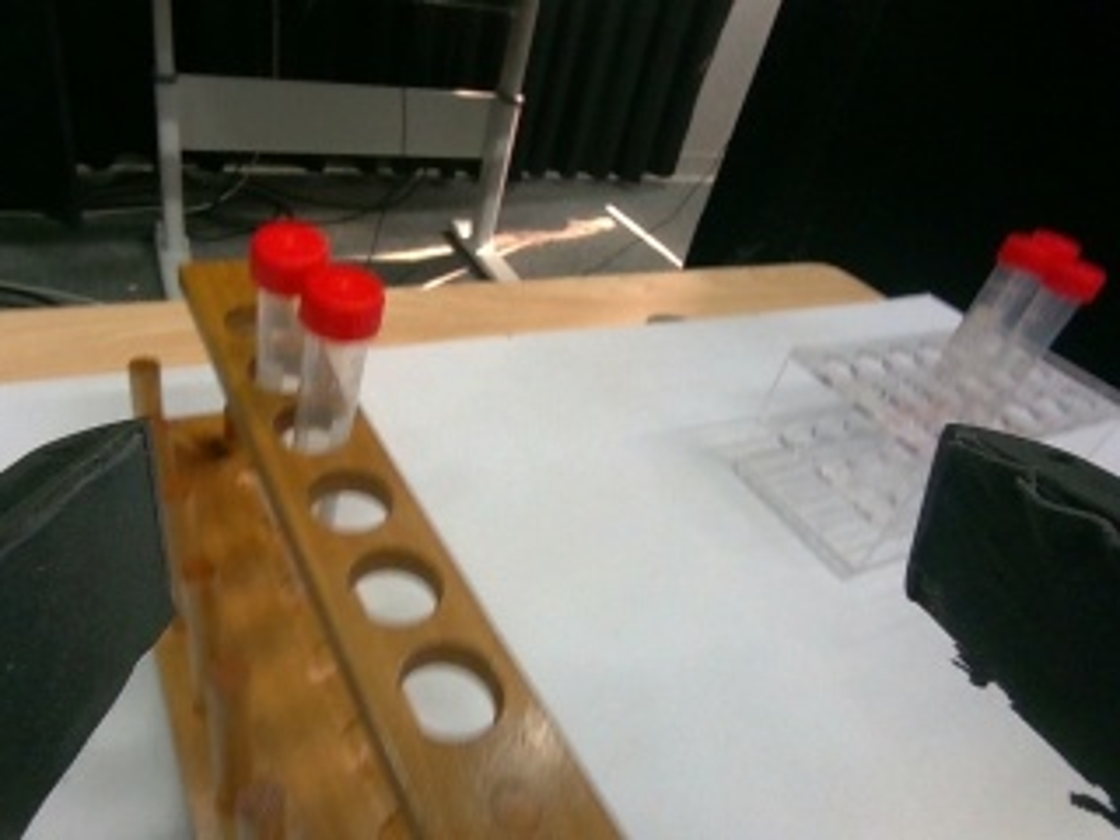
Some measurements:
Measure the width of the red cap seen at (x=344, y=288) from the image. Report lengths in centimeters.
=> Roughly 2.0cm.
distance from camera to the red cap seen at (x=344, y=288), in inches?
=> Its depth is about 7.5in.
